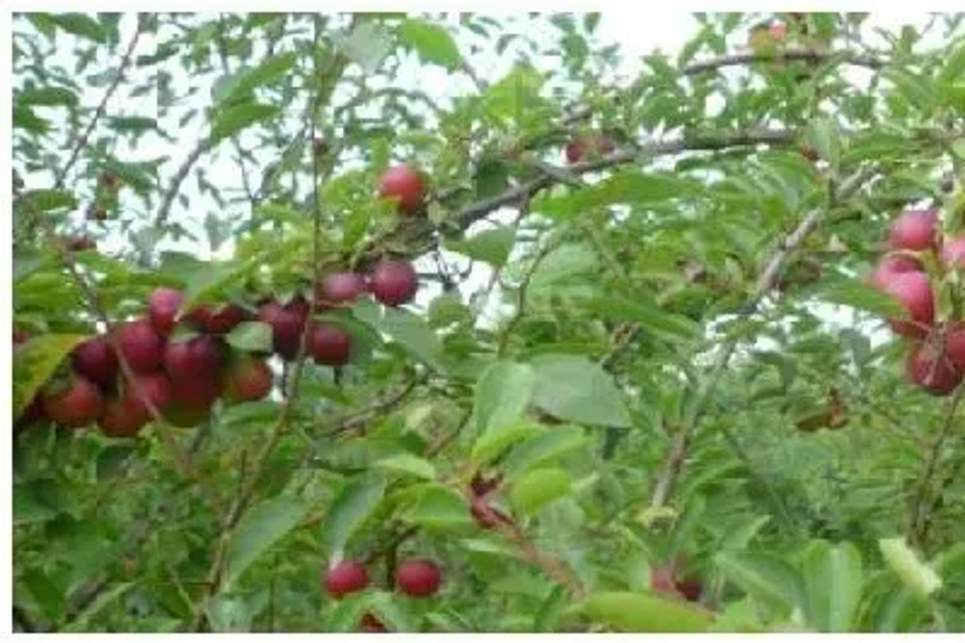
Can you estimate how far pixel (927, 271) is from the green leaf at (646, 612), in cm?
~37.8cm
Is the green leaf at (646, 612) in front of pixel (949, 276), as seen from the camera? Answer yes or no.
yes
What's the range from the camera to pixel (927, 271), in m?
~1.493m
